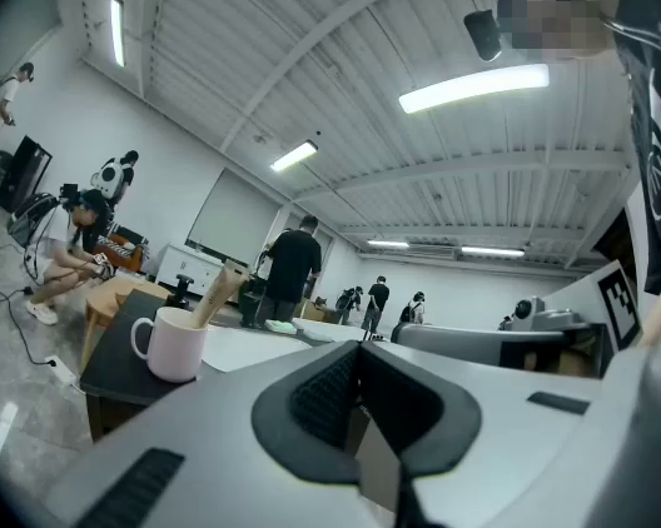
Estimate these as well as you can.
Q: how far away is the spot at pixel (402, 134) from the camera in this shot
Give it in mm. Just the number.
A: 1835
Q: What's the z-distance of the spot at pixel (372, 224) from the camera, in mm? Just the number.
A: 4498
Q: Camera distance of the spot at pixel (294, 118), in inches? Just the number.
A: 83.7
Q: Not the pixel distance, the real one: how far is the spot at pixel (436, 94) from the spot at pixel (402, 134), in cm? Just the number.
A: 89.3
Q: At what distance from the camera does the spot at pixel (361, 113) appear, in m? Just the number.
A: 1.758
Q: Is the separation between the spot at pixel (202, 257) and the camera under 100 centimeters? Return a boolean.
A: False
